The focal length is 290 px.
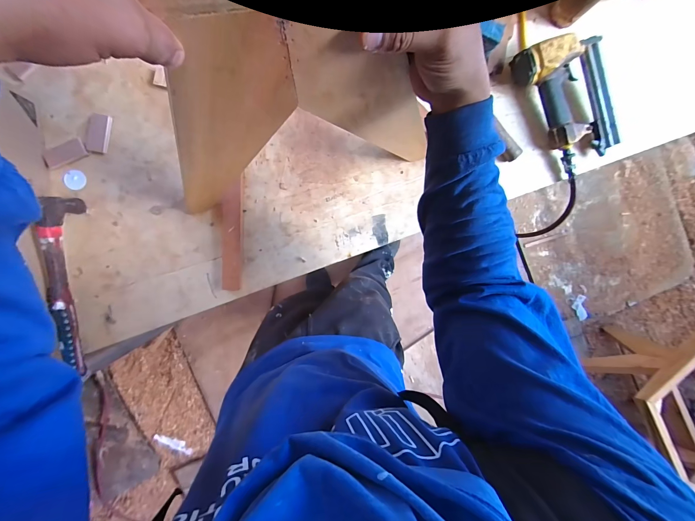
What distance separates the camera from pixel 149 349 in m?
1.311

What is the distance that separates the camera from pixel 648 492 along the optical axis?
0.574ft

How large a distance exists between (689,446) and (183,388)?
226.6cm

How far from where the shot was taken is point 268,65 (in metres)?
0.228

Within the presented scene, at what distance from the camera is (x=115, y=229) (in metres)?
0.537

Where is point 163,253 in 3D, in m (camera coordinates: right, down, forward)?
(-0.340, -0.014, 0.542)

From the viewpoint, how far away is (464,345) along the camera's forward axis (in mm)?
312

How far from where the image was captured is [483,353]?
0.286 metres

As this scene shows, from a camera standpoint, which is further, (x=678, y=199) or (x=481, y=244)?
(x=678, y=199)

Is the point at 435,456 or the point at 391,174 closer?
the point at 435,456

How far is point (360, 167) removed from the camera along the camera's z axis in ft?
1.864

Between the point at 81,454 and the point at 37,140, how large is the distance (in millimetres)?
569

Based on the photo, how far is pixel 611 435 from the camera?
20.6 centimetres

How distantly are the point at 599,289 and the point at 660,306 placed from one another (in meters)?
0.306

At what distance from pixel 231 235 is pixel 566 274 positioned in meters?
1.630

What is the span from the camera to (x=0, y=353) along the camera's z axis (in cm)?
16.2

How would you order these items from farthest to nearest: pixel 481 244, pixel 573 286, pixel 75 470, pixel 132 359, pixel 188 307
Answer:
pixel 573 286, pixel 132 359, pixel 188 307, pixel 481 244, pixel 75 470

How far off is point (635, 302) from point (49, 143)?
2288 mm

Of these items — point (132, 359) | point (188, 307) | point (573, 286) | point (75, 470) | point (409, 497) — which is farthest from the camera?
point (573, 286)

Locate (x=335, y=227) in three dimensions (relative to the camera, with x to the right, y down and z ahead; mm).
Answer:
(-23, -65, 569)

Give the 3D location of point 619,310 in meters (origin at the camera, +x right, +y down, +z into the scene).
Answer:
(1.403, 0.260, 1.511)

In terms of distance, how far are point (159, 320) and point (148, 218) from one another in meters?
0.189
